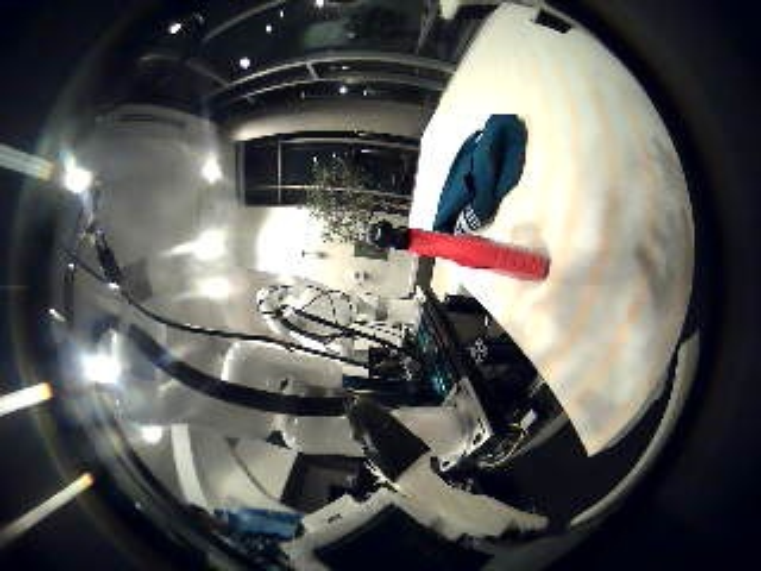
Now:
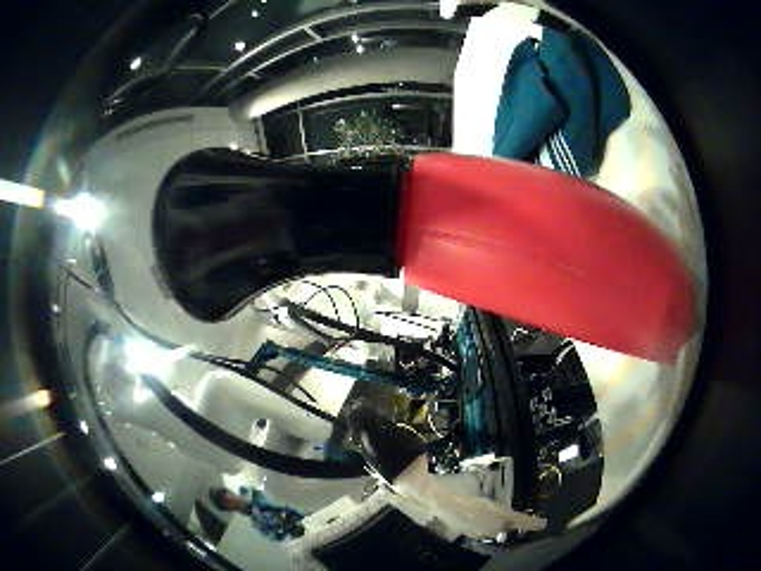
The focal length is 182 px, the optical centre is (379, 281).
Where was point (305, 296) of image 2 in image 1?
[298, 306]
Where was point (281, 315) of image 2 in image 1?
[286, 313]
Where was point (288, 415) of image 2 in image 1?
[314, 369]
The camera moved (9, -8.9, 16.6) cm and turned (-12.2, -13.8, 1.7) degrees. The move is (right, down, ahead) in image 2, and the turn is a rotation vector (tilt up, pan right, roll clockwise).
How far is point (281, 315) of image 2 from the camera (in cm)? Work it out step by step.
Match in image 1: (286, 313)
Lens distortion: too large to triangulate
Depth ~ 40.4 cm
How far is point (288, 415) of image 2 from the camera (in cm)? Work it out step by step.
Match in image 1: (314, 369)
Lens distortion: too large to triangulate
Depth ~ 20.2 cm
